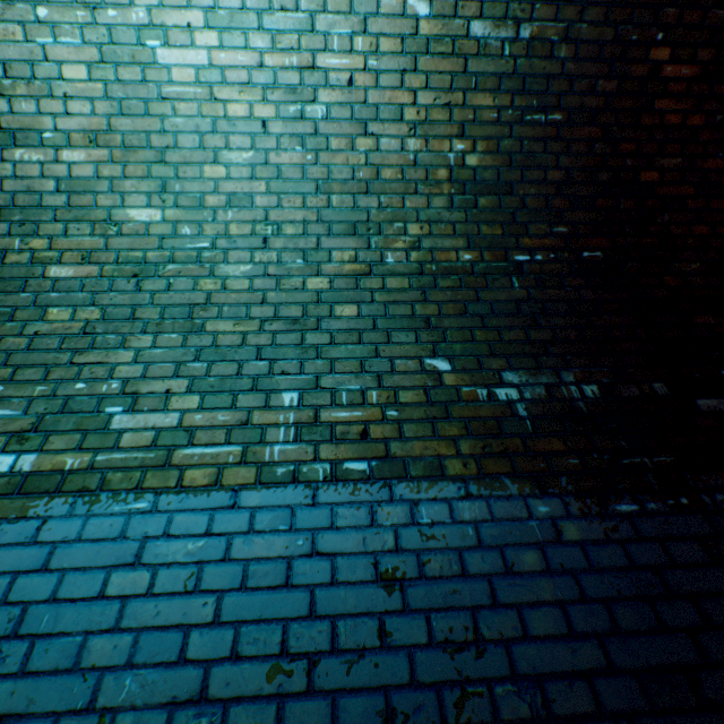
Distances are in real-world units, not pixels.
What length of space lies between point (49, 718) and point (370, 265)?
218 cm

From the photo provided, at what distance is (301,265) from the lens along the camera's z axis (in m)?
2.16

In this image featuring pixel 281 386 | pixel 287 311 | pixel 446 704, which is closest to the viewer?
pixel 446 704

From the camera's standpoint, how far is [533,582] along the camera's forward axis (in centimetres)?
128

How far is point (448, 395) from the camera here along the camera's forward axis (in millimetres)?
1795

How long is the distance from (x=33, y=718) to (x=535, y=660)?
4.85 feet

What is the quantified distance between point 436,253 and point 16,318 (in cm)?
238

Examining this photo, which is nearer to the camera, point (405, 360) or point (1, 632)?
point (1, 632)

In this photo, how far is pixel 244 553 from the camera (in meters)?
1.32

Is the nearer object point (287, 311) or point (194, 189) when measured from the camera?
point (287, 311)

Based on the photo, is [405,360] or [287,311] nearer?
[405,360]

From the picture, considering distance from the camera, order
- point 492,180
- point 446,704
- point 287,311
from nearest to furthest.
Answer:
point 446,704
point 287,311
point 492,180

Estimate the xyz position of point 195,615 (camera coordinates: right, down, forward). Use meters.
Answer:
(-0.55, 0.83, 1.19)

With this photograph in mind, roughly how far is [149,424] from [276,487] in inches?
26.5

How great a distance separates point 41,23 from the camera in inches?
81.3

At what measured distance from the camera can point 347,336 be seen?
1.98 m

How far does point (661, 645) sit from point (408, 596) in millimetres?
821

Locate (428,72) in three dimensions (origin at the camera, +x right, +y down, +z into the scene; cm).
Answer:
(41, -180, 225)

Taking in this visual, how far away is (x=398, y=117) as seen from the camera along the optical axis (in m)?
2.29

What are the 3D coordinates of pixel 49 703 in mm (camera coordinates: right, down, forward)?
(-900, 982, 1042)

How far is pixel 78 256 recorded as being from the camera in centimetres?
211

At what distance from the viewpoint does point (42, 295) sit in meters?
2.01

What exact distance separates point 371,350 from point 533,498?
1.01 meters
